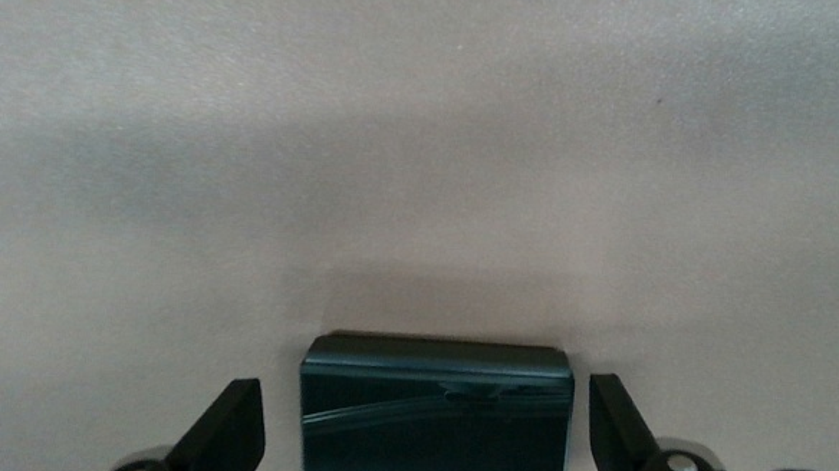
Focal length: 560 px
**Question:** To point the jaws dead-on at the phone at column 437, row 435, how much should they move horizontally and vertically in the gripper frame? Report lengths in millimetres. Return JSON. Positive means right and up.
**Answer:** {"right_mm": 4, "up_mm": -4}

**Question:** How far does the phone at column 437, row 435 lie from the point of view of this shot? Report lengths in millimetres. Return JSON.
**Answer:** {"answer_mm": 145}

